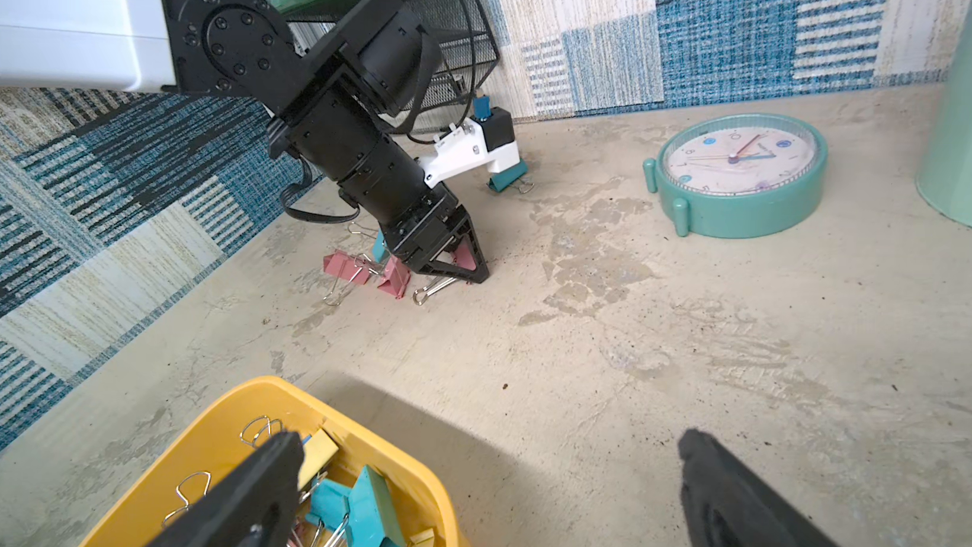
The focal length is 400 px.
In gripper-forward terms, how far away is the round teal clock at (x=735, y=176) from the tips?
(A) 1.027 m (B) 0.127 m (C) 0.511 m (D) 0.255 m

(D) 0.255 m

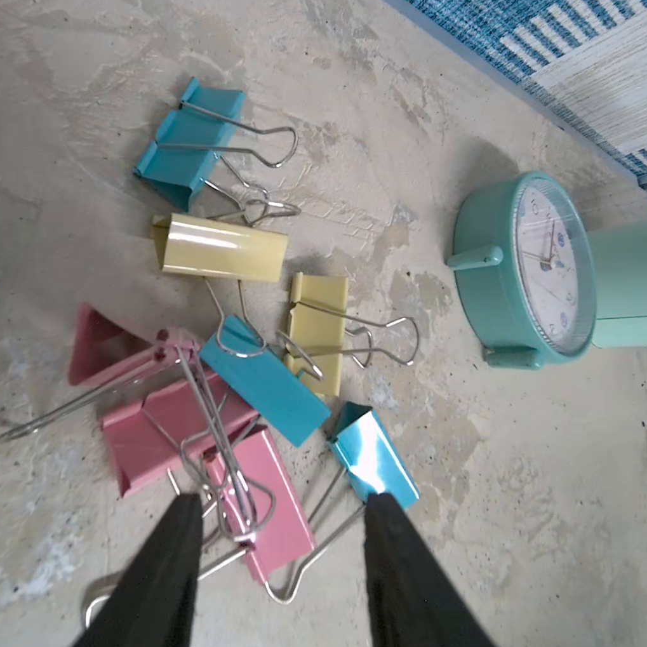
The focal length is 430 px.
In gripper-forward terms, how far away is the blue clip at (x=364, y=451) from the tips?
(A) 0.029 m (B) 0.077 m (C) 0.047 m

(B) 0.077 m

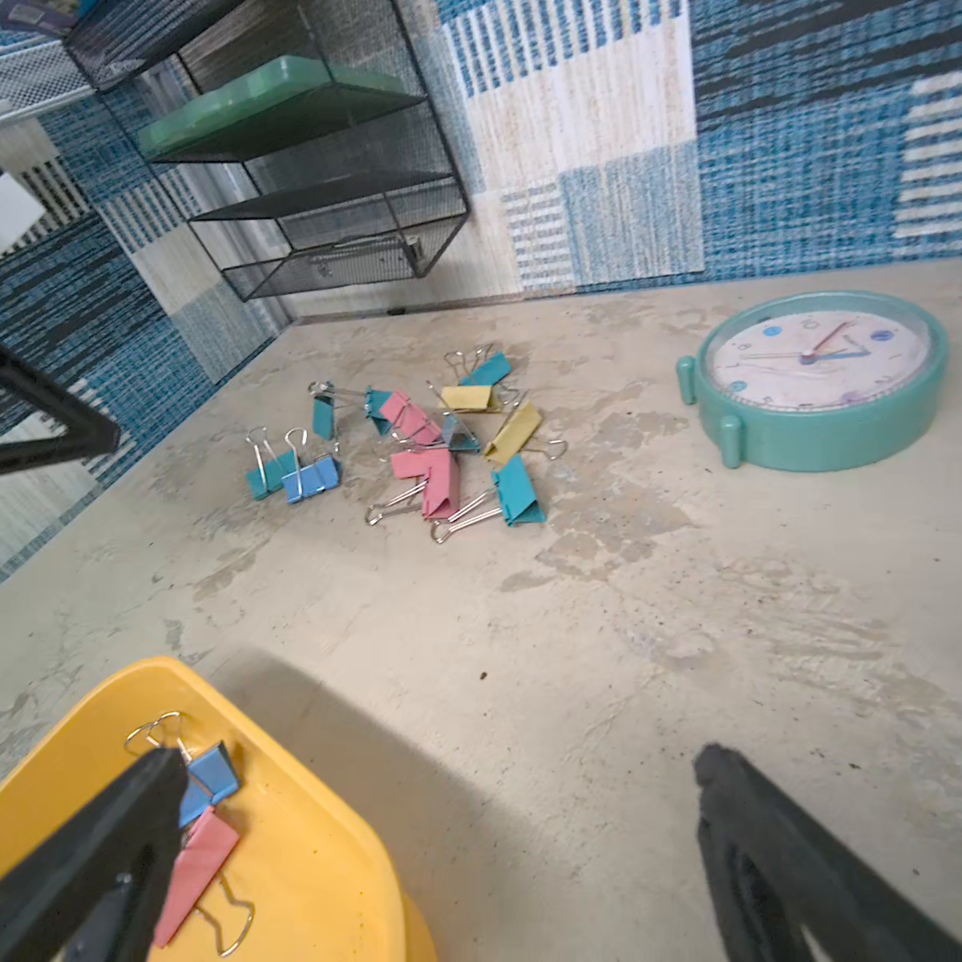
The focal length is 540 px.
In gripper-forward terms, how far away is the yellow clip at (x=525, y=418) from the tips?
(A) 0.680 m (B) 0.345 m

(B) 0.345 m

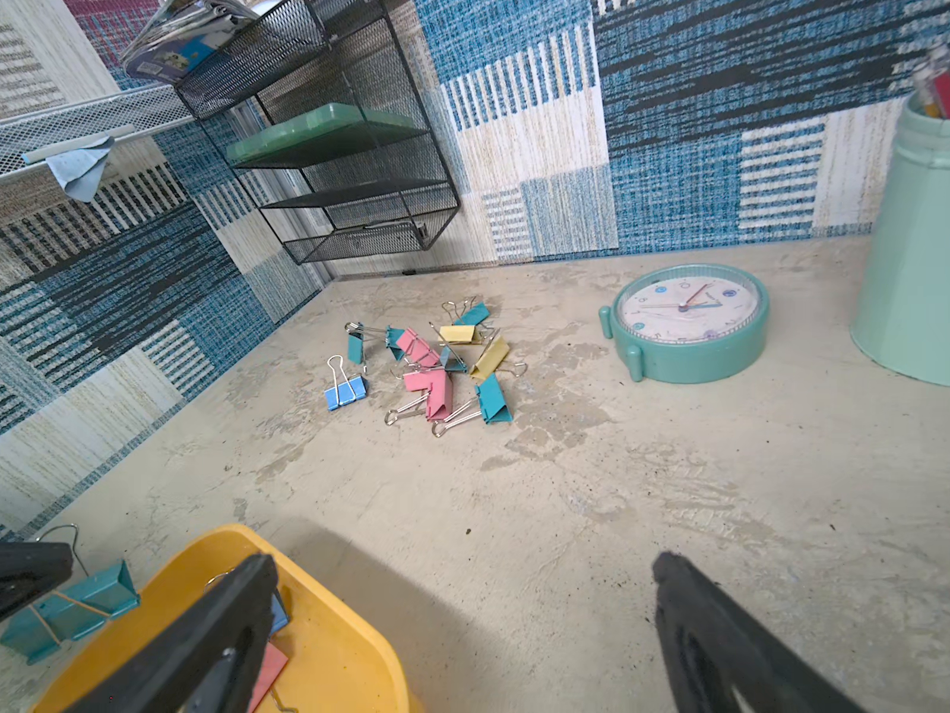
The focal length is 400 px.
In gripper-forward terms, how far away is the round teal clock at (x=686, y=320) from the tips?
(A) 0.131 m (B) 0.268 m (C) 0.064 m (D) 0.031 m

(B) 0.268 m

